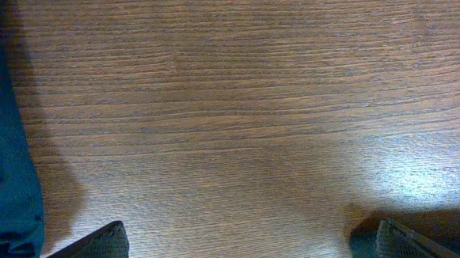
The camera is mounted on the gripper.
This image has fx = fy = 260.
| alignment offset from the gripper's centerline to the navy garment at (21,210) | left 5.3 in; down 1.1 in |
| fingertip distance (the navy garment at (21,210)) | 5.7 in |
